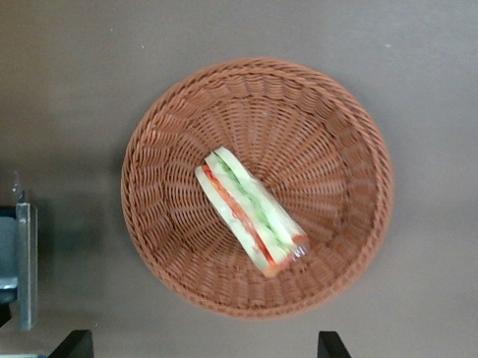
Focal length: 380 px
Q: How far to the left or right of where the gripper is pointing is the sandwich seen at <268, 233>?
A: right: 4.3 centimetres
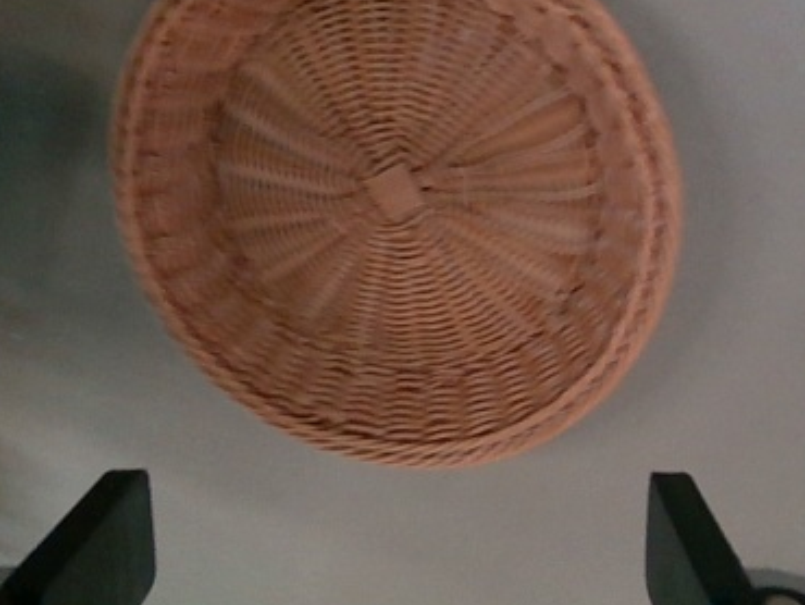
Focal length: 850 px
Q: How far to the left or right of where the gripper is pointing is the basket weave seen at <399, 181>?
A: left: 2.4 centimetres
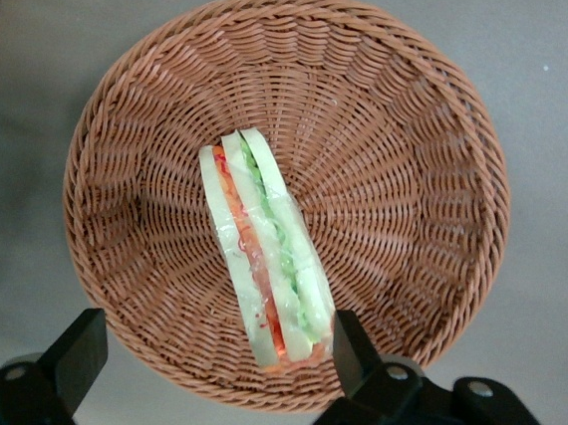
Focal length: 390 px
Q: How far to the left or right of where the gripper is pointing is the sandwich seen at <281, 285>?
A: right: 2.8 centimetres
